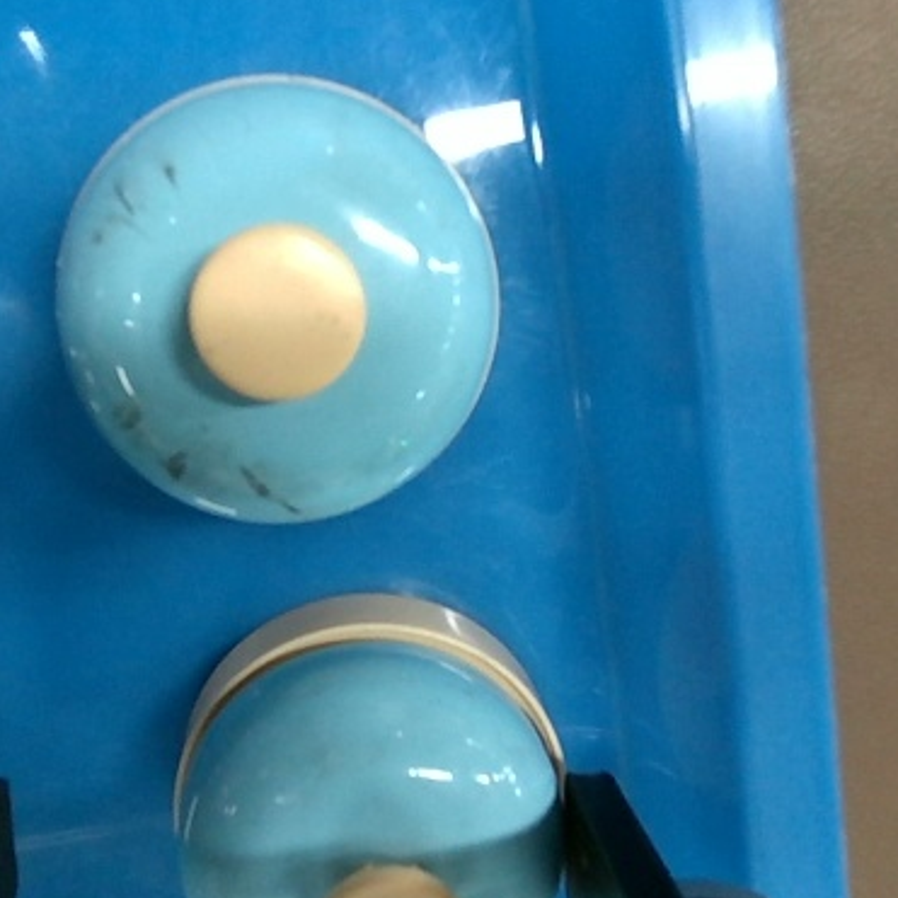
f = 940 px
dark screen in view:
no
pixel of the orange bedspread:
not in view
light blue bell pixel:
(369, 848)
